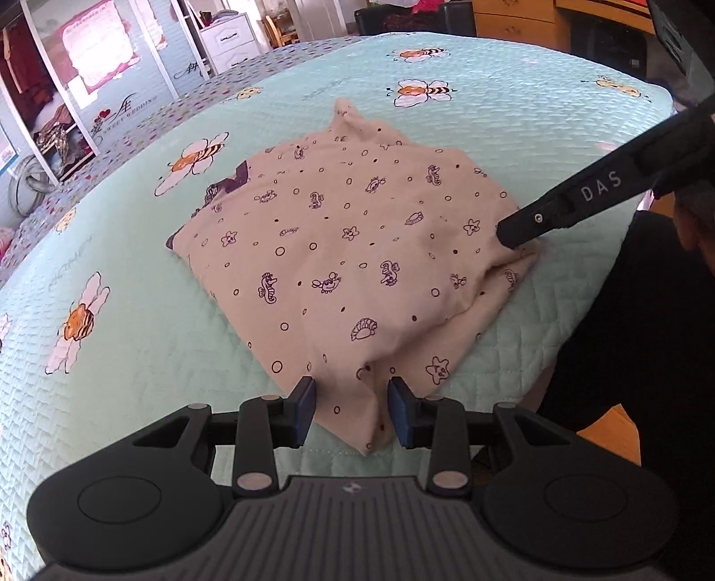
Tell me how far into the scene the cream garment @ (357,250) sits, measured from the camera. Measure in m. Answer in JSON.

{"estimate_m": 0.195}

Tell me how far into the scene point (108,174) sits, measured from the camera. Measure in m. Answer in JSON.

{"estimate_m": 0.705}

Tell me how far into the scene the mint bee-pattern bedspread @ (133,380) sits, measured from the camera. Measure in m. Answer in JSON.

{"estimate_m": 0.215}

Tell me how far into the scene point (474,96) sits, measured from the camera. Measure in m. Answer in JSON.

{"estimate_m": 0.378}

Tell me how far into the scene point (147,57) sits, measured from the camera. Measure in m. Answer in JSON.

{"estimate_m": 1.436}

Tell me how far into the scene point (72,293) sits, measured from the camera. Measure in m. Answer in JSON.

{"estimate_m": 0.340}

